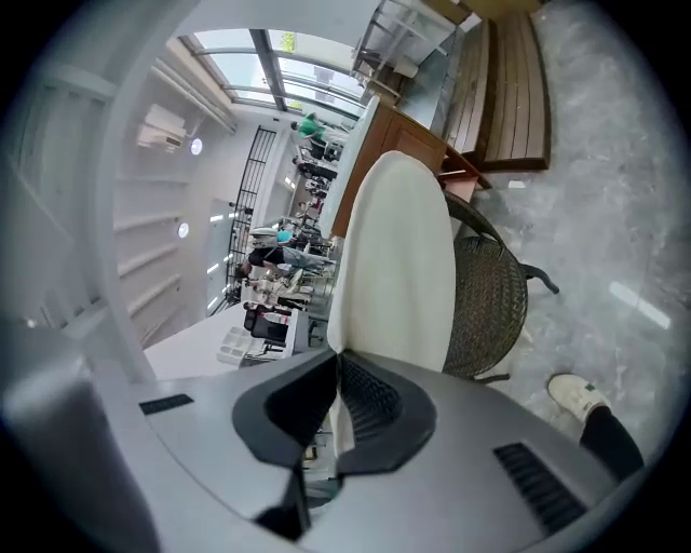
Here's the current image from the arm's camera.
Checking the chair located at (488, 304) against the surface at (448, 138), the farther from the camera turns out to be the surface at (448, 138).
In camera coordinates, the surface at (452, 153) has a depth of 59.3 centimetres.
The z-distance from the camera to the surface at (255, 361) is 219.8 centimetres.
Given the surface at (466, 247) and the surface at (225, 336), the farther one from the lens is the surface at (225, 336).
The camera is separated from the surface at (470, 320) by 36.3 centimetres.
